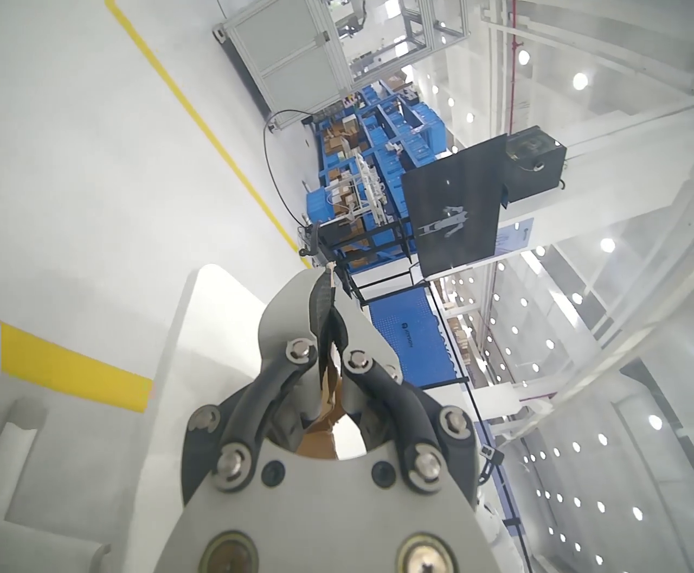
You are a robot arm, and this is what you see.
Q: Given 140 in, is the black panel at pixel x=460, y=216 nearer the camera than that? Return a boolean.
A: true
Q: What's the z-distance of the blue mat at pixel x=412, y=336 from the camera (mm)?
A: about 3664 mm
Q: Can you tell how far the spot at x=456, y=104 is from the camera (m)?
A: about 5.471 m
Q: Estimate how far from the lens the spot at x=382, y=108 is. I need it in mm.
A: about 4975 mm
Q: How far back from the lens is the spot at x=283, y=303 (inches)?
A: about 4.4 in
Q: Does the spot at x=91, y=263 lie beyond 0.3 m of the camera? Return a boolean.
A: true
